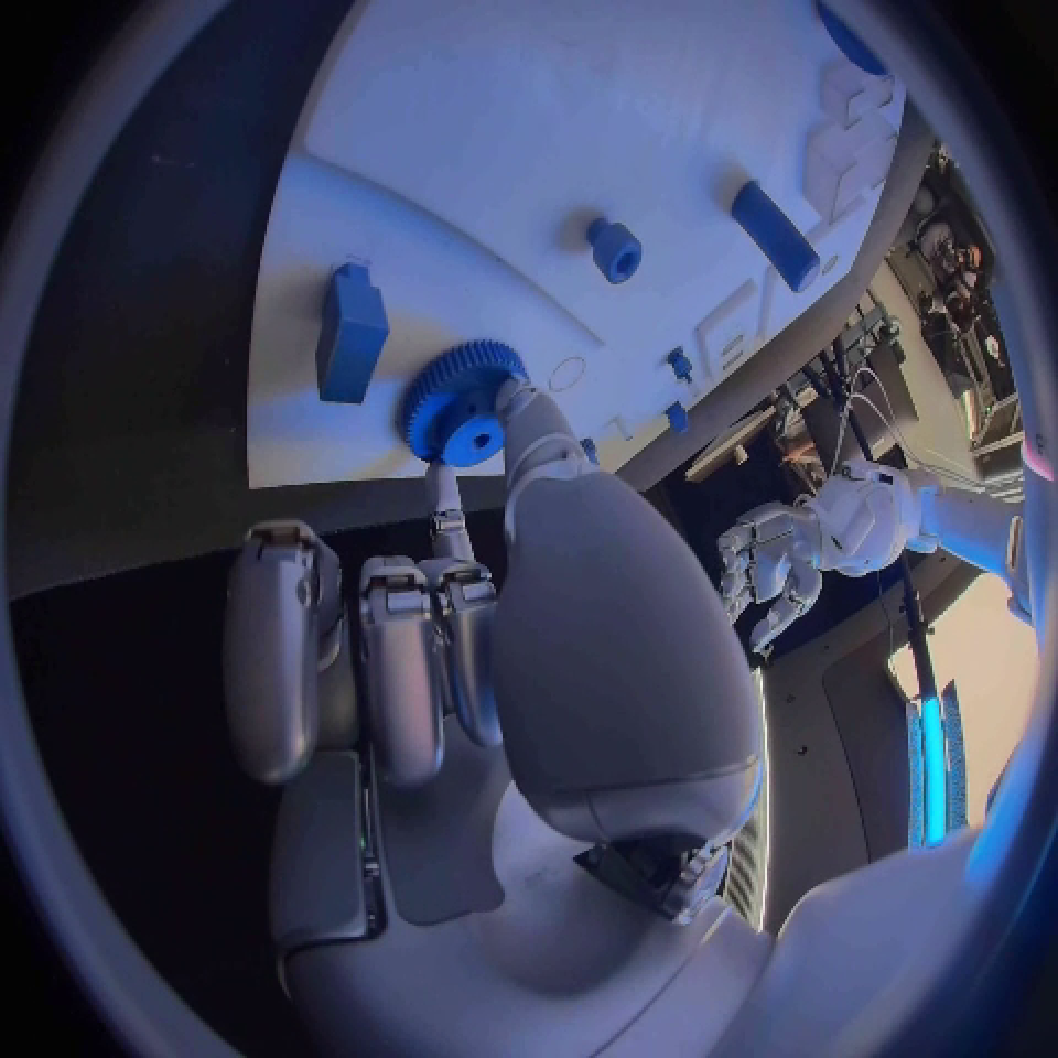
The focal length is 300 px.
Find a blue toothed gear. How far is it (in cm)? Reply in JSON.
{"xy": [450, 413], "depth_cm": 11.5}
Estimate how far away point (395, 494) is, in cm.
17.9
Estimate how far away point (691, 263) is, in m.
0.106
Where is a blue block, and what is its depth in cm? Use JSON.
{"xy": [353, 331], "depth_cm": 5.5}
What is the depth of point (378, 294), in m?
0.063
